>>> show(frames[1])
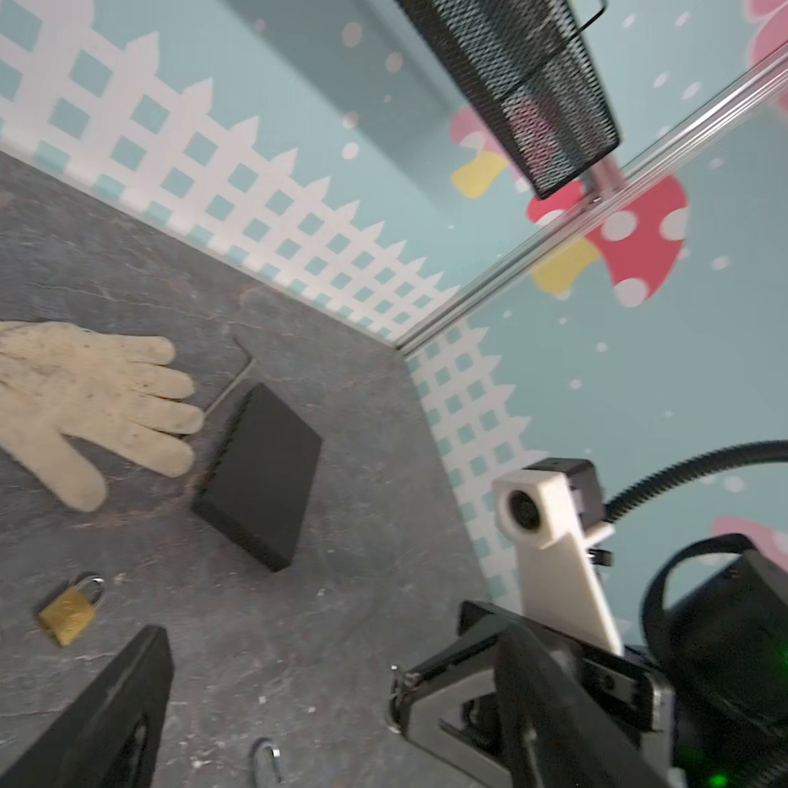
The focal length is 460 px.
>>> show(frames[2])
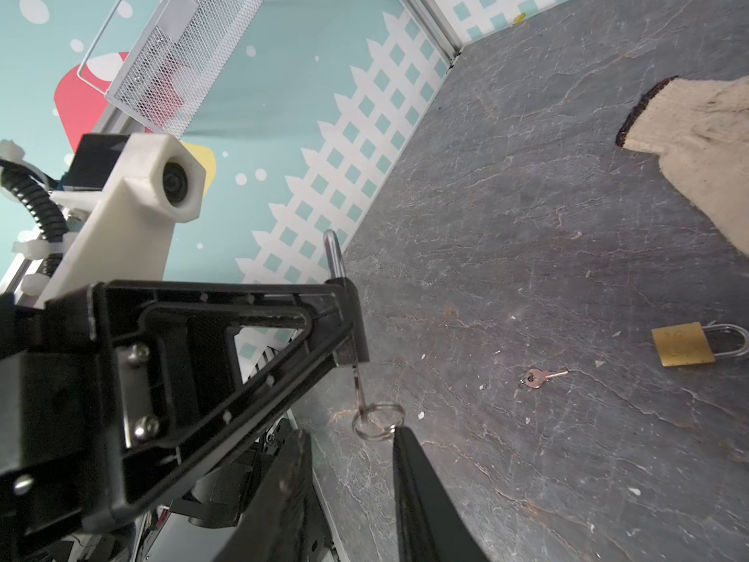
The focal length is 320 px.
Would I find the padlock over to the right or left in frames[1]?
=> left
